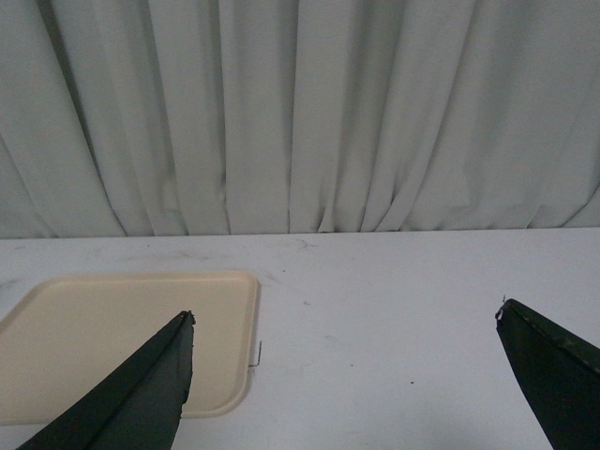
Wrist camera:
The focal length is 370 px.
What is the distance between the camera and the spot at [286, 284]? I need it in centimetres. The spot at [286, 284] sits about 54.2 cm away.
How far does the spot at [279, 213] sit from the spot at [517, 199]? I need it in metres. Estimated: 0.399 m.
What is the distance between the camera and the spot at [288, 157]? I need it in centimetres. That's 55.6 cm.
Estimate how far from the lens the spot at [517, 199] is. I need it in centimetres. It's about 62.0 cm away.
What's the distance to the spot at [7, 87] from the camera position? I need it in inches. Maybe 19.1 in.
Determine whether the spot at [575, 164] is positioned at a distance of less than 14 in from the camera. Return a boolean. false
